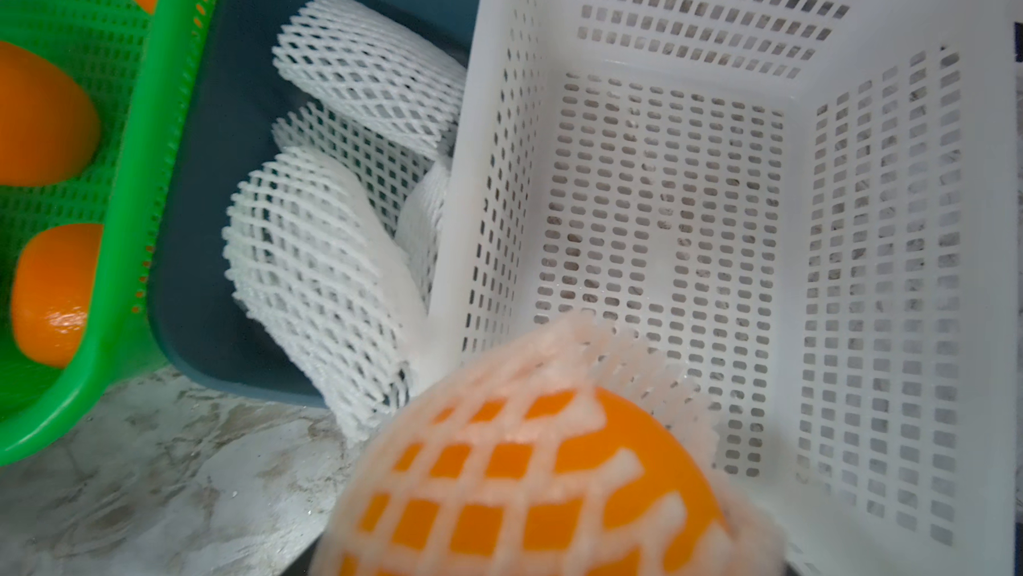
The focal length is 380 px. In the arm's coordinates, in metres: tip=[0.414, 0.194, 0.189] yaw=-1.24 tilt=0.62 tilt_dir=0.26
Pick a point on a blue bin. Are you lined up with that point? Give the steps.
Blue bin: pixel (218, 347)
Spot straight below the gripper: (526, 419)
Gap right in the picture: about -0.172 m
Gap up in the picture: about 0.041 m
Picture right, in the arm's axes = (cos(yaw), sin(yaw)) = (cos(-1.24), sin(-1.24)) = (0.325, -0.946)
Picture up, in the arm's axes = (-sin(yaw), cos(yaw)) = (0.946, 0.325)
Move = gap right * picture right + gap up * picture up = -0.172 * (0.325, -0.946) + 0.041 * (0.946, 0.325) = (-0.017, 0.176) m
New position = tip + move = (0.414, 0.194) + (-0.017, 0.176) = (0.397, 0.370) m
Length of the move = sqrt((-0.017)^2 + 0.176^2) = 0.177 m
Lined up (within 0.02 m)? 0.177 >= 0.02, so no
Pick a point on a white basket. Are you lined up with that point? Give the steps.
White basket: pixel (735, 159)
Spot straight below the gripper: (526, 419)
Gap right in the picture: about 0.155 m
Gap up in the picture: about 0.179 m
Picture right, in the arm's axes = (cos(yaw), sin(yaw)) = (cos(-1.24), sin(-1.24)) = (0.325, -0.946)
Picture up, in the arm's axes = (-sin(yaw), cos(yaw)) = (0.946, 0.325)
Move = gap right * picture right + gap up * picture up = 0.155 * (0.325, -0.946) + 0.179 * (0.946, 0.325) = (0.220, -0.088) m
New position = tip + move = (0.414, 0.194) + (0.220, -0.088) = (0.634, 0.106) m
Length of the move = sqrt(0.220^2 + (-0.088)^2) = 0.237 m
Lined up (within 0.02 m)? 0.237 >= 0.02, so no
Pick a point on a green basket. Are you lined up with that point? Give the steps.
Green basket: pixel (111, 59)
Spot straight below the gripper: (526, 419)
Gap right in the picture: about -0.288 m
Gap up in the picture: about 0.223 m
Picture right, in the arm's axes = (cos(yaw), sin(yaw)) = (cos(-1.24), sin(-1.24)) = (0.325, -0.946)
Picture up, in the arm's axes = (-sin(yaw), cos(yaw)) = (0.946, 0.325)
Move = gap right * picture right + gap up * picture up = -0.288 * (0.325, -0.946) + 0.223 * (0.946, 0.325) = (0.117, 0.345) m
New position = tip + move = (0.414, 0.194) + (0.117, 0.345) = (0.531, 0.539) m
Length of the move = sqrt(0.117^2 + 0.345^2) = 0.364 m
Lined up (within 0.02 m)? 0.364 >= 0.02, so no
